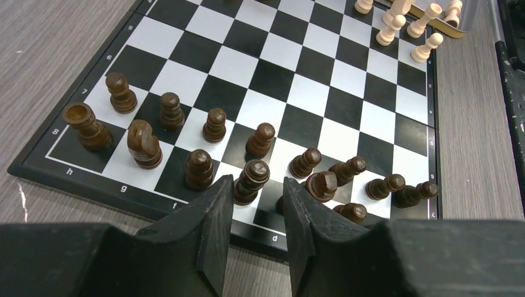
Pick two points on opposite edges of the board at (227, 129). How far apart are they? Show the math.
True size ≈ 30.0 cm
Opposite edges: (38, 129), (437, 129)
Apparent size = 437 - 38 = 399 px
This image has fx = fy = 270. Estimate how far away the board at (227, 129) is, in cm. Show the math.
Depth = focal length · true size / apparent size = 270 · 30.0 / 399 = 20.3 cm
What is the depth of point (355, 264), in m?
0.045
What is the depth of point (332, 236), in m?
0.067
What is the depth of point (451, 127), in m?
0.265
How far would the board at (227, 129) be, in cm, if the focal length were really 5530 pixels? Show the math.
Depth = focal length · true size / apparent size = 5530 · 30.0 / 399 = 415.8 cm
